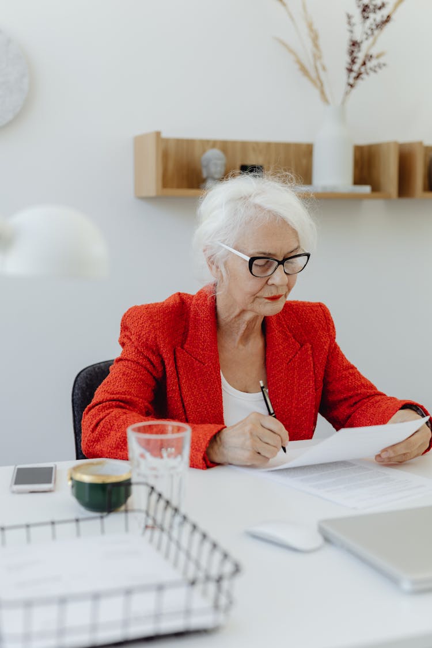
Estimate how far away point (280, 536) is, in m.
1.104
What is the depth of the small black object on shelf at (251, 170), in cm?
279.3
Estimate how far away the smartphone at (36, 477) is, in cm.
138.4
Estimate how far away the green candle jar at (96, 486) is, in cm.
119.6
